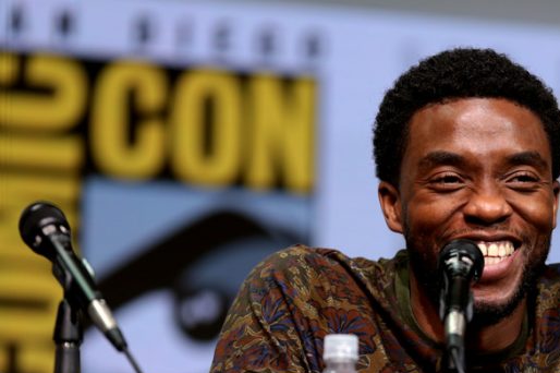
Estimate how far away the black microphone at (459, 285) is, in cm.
622.3
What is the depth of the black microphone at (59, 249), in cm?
622.5
